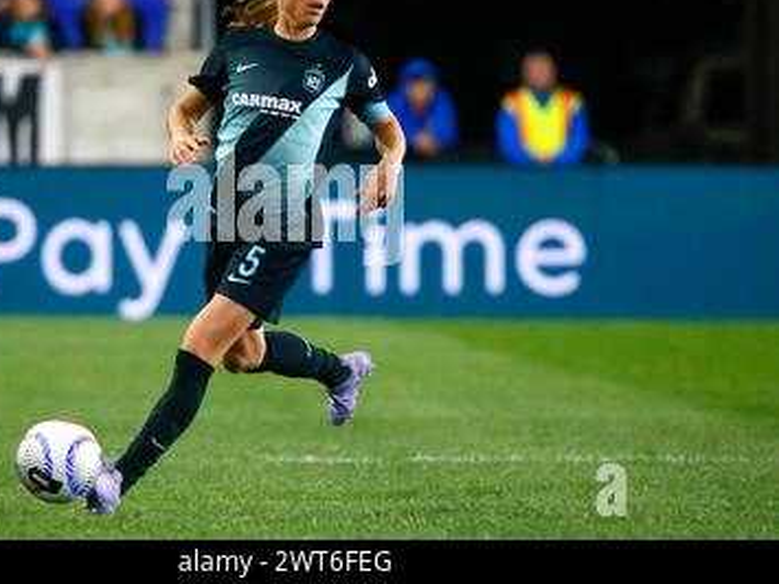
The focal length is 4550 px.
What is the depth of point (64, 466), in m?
16.031
